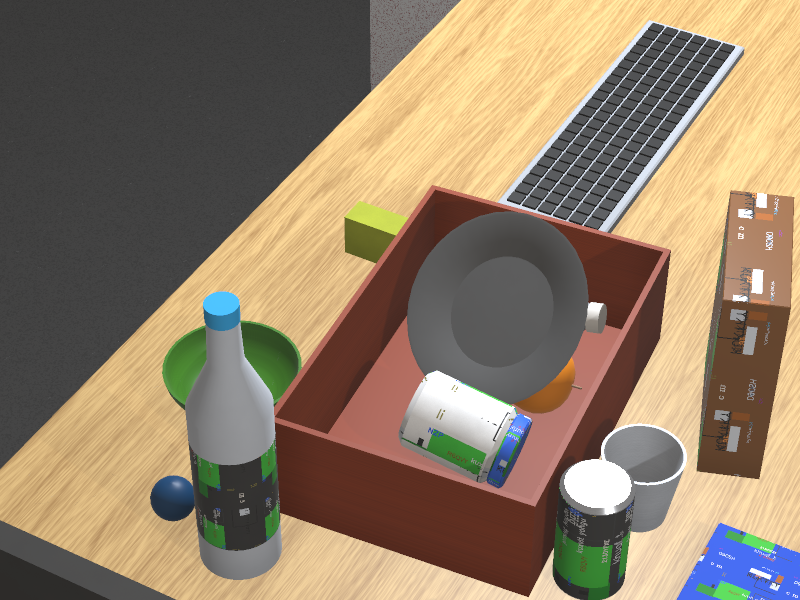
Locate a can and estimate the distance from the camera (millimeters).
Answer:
(593, 529), 1619 millimeters

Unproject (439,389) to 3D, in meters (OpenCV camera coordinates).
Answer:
(0.037, 0.084, 1.756)

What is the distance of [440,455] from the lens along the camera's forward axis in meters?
1.76

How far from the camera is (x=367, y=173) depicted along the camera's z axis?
216.5 cm

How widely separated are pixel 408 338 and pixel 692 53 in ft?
2.04

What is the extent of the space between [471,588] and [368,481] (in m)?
0.14

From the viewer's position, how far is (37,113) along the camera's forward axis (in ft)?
12.49

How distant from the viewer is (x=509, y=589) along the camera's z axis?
1.69m

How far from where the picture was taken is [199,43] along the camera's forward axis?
4003 mm

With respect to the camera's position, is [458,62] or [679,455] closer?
[679,455]

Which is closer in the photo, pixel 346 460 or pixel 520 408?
pixel 346 460

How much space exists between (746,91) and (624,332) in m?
0.62

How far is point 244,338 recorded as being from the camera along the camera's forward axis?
6.279ft

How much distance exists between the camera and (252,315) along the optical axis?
197.8cm

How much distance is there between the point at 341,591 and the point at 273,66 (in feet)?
7.80

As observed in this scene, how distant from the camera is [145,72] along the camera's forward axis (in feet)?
12.86

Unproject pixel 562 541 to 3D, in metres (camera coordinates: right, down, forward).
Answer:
(0.143, 0.213, 1.654)

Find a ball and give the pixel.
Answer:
[172, 498]

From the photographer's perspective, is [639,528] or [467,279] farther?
[467,279]
